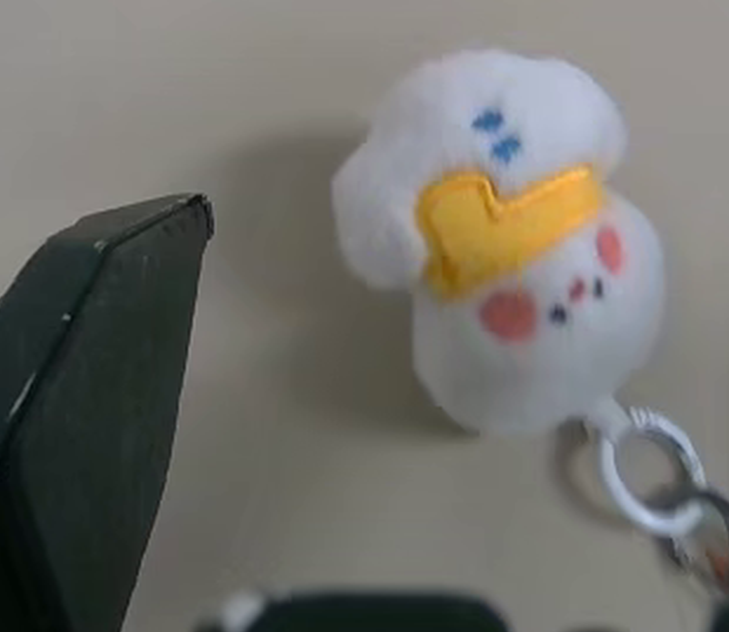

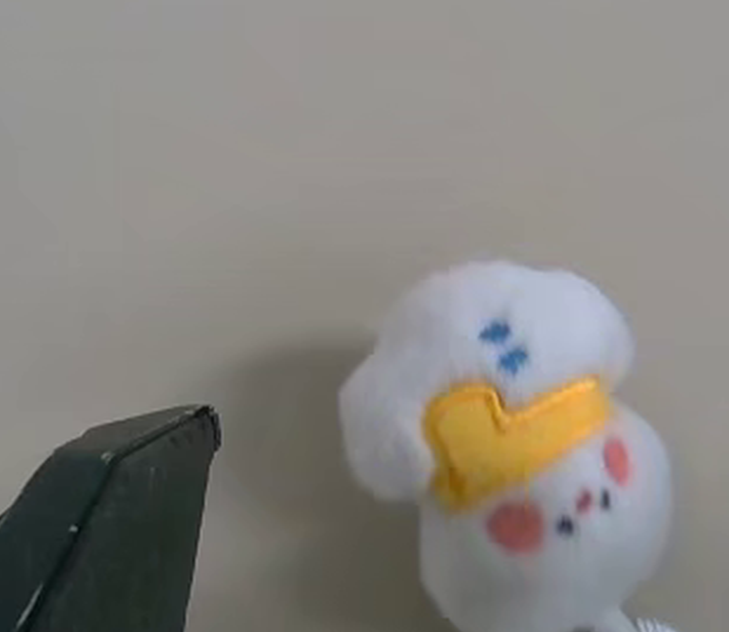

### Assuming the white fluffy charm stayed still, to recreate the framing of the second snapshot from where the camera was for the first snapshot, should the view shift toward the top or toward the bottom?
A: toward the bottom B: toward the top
B

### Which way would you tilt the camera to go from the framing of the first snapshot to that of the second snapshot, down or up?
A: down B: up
B

